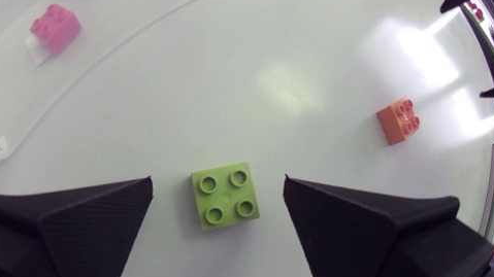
Measured point to point, the lime brick @ [226, 195] and the pink brick @ [55, 26] are 16.7 centimetres apart.
